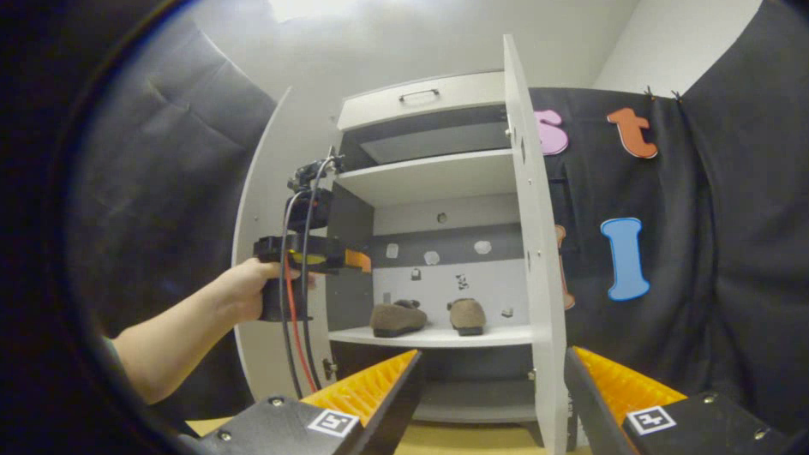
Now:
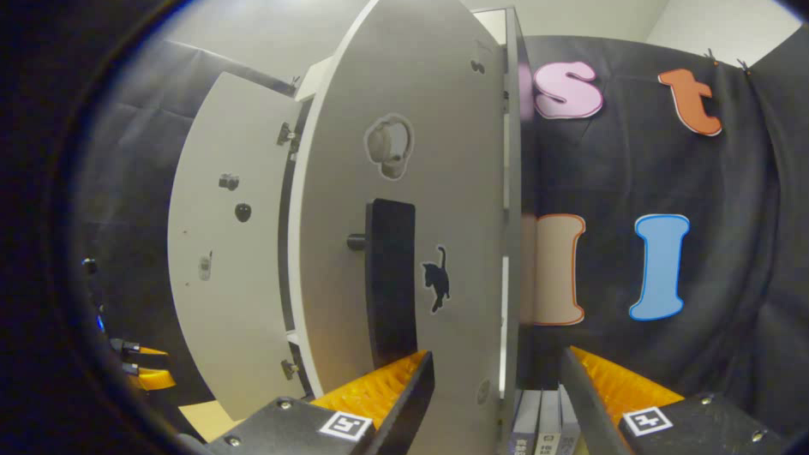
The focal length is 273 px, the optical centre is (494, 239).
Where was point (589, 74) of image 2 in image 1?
[556, 119]
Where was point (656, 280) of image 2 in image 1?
[624, 268]
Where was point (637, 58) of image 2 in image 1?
[590, 103]
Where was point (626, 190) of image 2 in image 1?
[591, 203]
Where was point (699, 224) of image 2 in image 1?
[649, 224]
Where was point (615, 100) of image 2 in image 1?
[577, 138]
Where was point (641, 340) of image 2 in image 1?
[624, 316]
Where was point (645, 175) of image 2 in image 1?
[603, 191]
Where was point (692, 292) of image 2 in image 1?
[655, 275]
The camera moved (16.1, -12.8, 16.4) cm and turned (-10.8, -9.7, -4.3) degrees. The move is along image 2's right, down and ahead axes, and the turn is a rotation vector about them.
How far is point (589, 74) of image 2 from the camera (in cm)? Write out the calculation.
Match in image 1: (556, 119)
Lens distortion: too large to triangulate
Depth ≈ 61.9 cm
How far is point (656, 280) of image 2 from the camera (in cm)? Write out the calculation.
Match in image 1: (624, 268)
Lens distortion: too large to triangulate
Depth ≈ 61.8 cm
